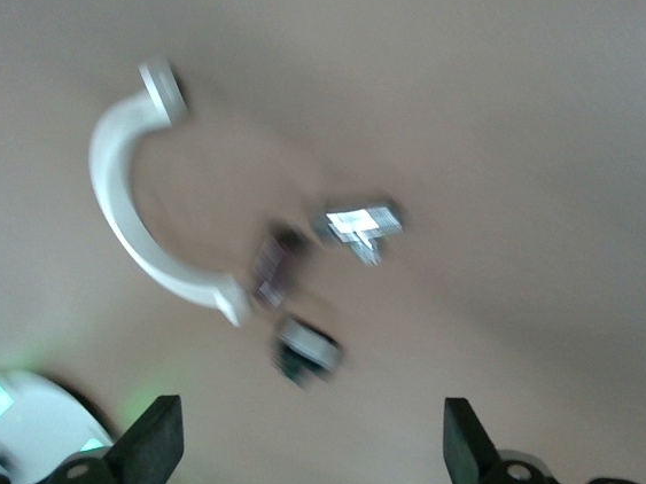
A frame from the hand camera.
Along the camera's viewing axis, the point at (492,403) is 14.6 inches out.
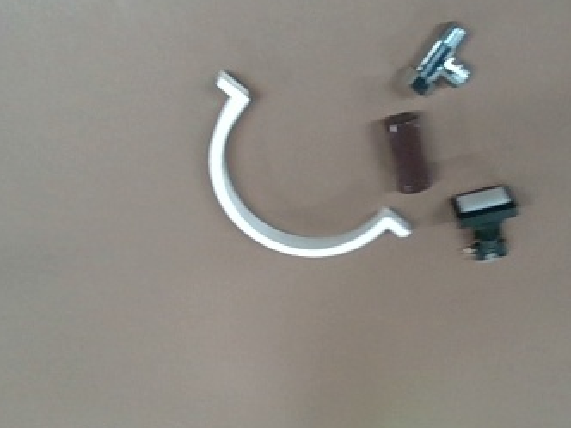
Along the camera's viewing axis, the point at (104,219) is 23.3 inches out.
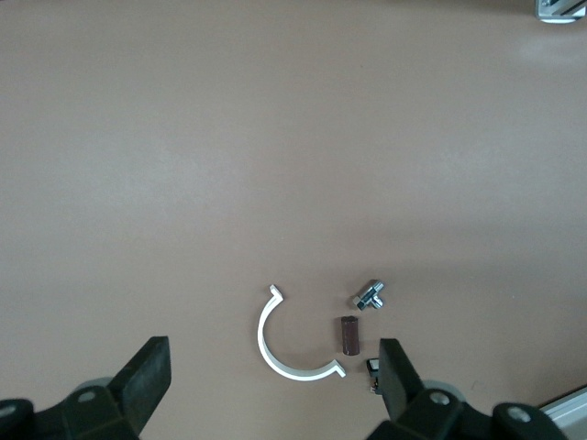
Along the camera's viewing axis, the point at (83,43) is 22.7 inches out.
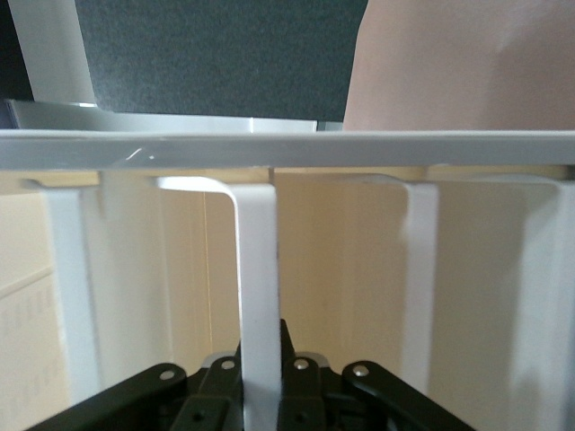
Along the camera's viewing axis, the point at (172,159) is 4.7 inches out.
